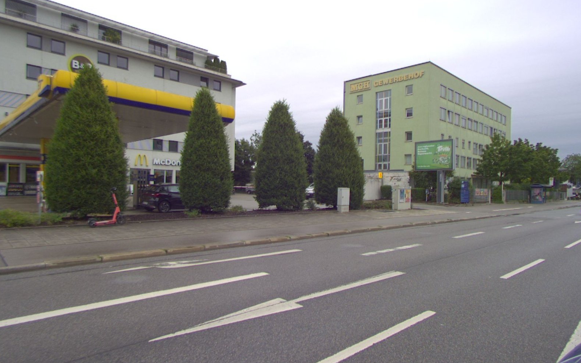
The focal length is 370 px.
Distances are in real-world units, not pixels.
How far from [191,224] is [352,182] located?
12060mm

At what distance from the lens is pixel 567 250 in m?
10.2

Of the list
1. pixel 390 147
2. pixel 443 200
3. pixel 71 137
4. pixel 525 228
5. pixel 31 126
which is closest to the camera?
pixel 71 137

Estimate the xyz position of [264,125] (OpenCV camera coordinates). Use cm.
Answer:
(-143, -288, 1975)

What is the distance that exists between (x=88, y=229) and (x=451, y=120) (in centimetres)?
5722

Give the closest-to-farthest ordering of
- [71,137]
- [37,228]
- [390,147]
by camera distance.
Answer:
[37,228], [71,137], [390,147]

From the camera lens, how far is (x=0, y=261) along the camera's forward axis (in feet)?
21.9

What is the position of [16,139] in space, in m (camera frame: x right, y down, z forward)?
(-22.64, -3.36, 29.15)

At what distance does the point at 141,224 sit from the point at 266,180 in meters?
7.89

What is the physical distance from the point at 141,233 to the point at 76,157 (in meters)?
3.60

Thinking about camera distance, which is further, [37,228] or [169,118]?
[169,118]

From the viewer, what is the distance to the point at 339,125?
23.1 m

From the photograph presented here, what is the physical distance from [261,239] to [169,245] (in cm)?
271

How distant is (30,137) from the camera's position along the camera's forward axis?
1088 inches

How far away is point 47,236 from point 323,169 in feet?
52.1

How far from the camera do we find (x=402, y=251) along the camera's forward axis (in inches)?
377

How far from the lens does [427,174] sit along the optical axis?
38388mm

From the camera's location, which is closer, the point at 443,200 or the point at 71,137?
the point at 71,137

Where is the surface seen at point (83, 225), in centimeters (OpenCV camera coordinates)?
(-669, 136, 1146)

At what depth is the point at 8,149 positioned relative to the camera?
31.1 meters

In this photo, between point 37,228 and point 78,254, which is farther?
point 37,228

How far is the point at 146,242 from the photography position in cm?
938

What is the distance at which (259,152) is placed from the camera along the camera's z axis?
19.9 m
